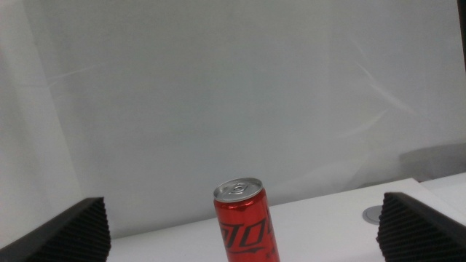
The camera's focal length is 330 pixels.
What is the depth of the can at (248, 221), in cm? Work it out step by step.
Real size ≈ 4.9 cm
Opposite edges: (220, 228), (270, 217)
Apparent size = sqrt((270 - 220)^2 + (228 - 217)^2) = 51 px
Depth = focal length * real size / apparent size = 330 * 4.9 / 51 = 31.7 cm
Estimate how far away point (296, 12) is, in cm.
53.7
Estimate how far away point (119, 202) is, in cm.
60.3
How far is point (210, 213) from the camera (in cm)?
62.0
